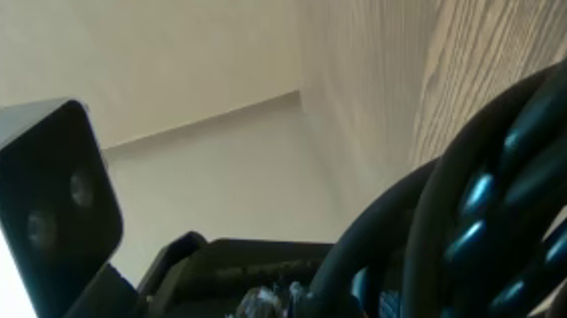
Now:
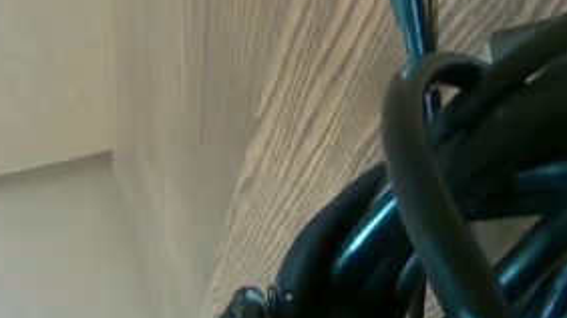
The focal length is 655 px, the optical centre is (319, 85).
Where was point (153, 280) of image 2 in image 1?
[349, 206]
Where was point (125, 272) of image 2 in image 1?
[323, 203]
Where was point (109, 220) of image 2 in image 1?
[303, 156]
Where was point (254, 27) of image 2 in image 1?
out of view
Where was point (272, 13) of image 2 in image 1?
out of view
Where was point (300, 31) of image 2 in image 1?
out of view
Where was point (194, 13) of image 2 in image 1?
out of view
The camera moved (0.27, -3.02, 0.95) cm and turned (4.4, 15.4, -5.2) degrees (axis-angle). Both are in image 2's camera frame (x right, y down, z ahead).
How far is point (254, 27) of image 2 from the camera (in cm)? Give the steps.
Match in image 1: out of view, so can't triangulate
Depth: about 31.8 cm
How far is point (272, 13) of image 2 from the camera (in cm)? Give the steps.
Match in image 1: out of view, so can't triangulate
Depth: about 29.6 cm
